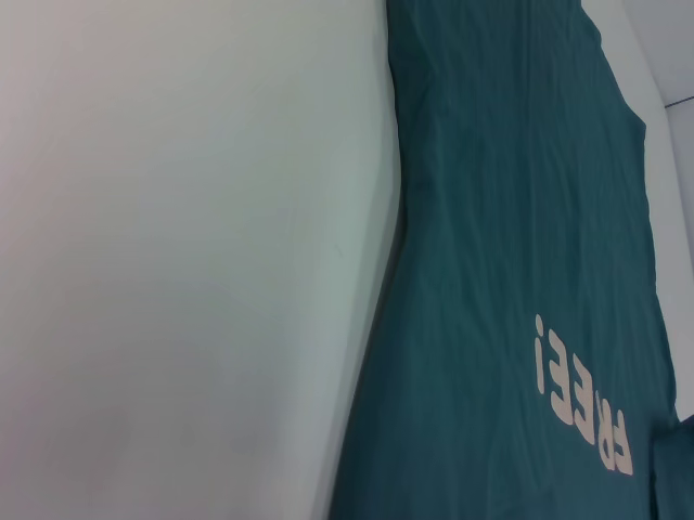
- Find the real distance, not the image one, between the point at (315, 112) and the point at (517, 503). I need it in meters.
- 0.199 m
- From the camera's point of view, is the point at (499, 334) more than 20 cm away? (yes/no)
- yes
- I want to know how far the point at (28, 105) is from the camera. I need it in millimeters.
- 148 mm
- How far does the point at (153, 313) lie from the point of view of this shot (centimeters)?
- 16.4 cm
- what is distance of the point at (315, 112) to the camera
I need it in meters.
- 0.248 m
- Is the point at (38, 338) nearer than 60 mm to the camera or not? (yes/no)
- no
